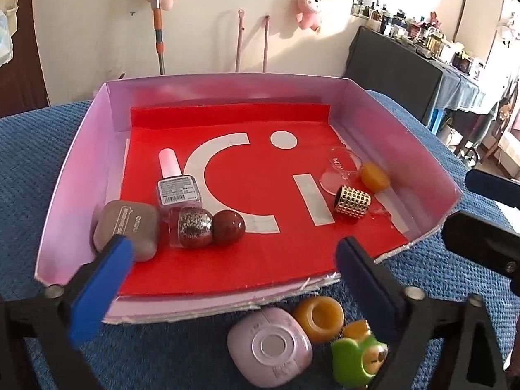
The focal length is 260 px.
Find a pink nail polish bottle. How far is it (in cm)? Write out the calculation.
Position in the image: (177, 183)
Endpoints: (157, 186), (190, 175)
Size in pixels = sqrt((190 - 157)**2 + (186 - 175)**2) = 35 px
Physical size ~ 3.0 cm
Depth = focal length * physical size / size in pixels = 260 * 3.0 / 35 = 22.3 cm
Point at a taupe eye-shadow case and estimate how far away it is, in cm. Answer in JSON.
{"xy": [127, 229], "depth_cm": 17.1}
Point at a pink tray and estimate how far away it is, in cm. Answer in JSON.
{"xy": [70, 191], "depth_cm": 14.8}
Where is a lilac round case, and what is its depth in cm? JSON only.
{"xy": [269, 346], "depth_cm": 12.0}
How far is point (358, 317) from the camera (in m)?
0.151
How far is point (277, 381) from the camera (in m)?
0.105
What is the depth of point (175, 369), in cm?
12.0
